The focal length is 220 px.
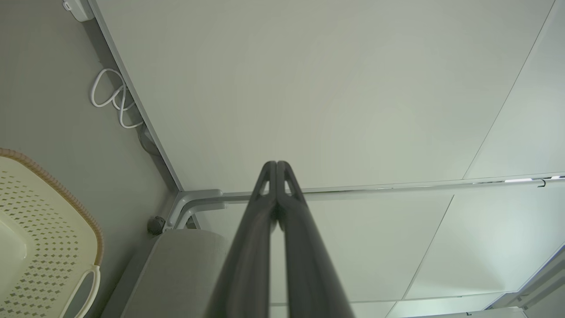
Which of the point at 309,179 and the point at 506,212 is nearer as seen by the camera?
the point at 309,179

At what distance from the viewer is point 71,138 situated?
1.722 ft

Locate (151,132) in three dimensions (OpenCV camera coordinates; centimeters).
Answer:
(-46.6, -6.8, 75.1)

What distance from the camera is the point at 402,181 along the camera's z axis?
2.901ft

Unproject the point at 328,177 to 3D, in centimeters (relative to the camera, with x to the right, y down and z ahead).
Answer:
(17.8, 10.2, 87.5)

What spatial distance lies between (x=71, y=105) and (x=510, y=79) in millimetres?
1256

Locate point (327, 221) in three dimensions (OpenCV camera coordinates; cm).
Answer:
(20.4, 32.5, 101.8)

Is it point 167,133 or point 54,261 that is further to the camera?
point 167,133

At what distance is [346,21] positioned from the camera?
0.559 meters

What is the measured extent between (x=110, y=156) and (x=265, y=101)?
1.662 ft

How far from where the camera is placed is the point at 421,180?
34.65 inches

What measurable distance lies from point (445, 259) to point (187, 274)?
1.375 m

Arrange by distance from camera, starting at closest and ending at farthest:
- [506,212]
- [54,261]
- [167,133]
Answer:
[54,261], [167,133], [506,212]

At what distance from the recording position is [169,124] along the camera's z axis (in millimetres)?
736

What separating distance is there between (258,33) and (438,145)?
72.5cm

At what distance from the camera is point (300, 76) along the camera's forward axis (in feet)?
2.104

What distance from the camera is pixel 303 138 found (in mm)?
768

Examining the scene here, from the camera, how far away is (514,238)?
1089 millimetres

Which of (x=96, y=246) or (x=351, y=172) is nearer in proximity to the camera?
(x=96, y=246)

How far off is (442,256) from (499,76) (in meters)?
1.016

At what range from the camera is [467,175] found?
2.836ft

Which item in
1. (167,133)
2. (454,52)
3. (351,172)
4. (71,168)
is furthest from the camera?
(351,172)

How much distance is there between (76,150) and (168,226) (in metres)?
0.425
